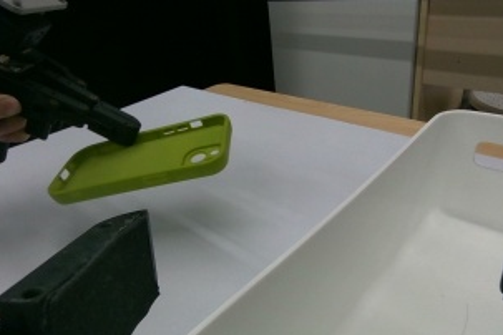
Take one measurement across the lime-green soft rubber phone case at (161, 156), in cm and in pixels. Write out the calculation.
True size ~ 15.4 cm
Endpoints: (51, 183), (229, 140)
Apparent size = sqrt((229 - 51)**2 + (183 - 140)**2) = 183 px
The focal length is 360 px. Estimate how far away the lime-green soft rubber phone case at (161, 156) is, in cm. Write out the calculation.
Distance = focal length * true size / apparent size = 360 * 15.4 / 183 = 30.3 cm
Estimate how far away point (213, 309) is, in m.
0.26
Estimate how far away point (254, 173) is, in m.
0.41
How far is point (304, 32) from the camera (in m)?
1.67
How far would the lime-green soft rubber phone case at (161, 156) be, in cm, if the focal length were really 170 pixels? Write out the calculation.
Distance = focal length * true size / apparent size = 170 * 15.4 / 183 = 14.3 cm
